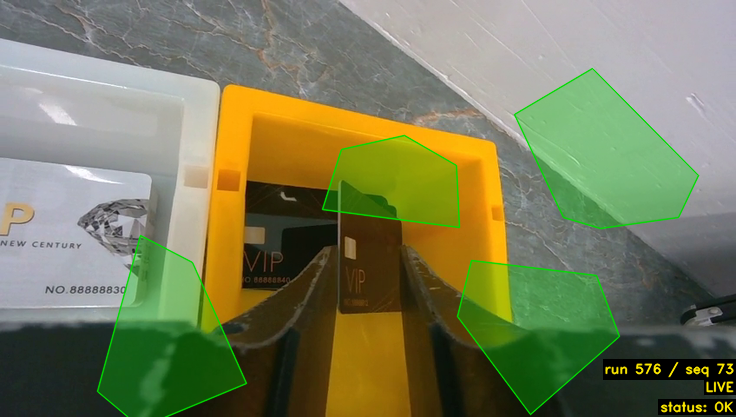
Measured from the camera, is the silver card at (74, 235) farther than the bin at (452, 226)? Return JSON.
{"answer": false}
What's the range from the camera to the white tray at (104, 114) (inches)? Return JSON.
{"answer_in": 5.0}
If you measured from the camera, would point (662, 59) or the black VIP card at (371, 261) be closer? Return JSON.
{"answer": "black VIP card at (371, 261)"}
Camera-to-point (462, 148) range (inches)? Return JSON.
{"answer_in": 6.4}
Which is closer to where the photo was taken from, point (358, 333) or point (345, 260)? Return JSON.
{"answer": "point (345, 260)"}
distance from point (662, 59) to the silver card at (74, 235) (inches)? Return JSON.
{"answer_in": 11.9}
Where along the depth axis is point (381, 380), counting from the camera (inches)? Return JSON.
{"answer_in": 7.9}
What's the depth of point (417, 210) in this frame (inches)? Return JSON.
{"answer_in": 8.2}
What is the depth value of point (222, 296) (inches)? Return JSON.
{"answer_in": 4.3}
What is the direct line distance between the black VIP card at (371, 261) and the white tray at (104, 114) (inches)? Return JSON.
{"answer_in": 4.5}
